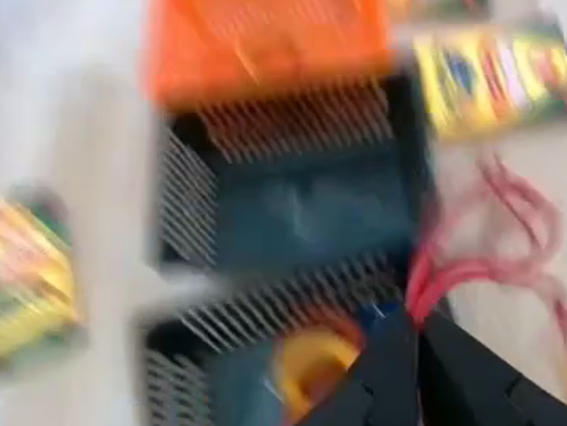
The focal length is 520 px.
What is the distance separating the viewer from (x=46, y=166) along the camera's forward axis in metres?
0.41

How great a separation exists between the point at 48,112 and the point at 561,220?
1.246 ft

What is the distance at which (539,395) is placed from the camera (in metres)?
0.06

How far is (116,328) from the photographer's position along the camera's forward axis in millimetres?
334

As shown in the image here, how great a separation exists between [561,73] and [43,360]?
1.229 feet

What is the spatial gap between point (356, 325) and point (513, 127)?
165 millimetres

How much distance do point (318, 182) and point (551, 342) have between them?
0.568ft

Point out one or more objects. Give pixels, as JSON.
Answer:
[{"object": "red band", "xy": [448, 285]}]

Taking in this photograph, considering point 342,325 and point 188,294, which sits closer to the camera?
point 342,325

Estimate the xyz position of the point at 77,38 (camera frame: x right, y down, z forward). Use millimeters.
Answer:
(-165, -141, 456)

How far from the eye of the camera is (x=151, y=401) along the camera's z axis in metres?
0.26

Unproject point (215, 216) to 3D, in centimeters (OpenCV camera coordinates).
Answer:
(-4.3, 0.3, 34.7)

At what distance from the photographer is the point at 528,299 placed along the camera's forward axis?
274 mm

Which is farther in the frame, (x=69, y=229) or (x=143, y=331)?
(x=69, y=229)

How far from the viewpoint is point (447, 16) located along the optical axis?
372 millimetres

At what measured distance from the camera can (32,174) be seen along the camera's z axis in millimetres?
405

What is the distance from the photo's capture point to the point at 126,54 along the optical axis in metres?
0.43

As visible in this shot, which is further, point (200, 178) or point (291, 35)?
point (291, 35)
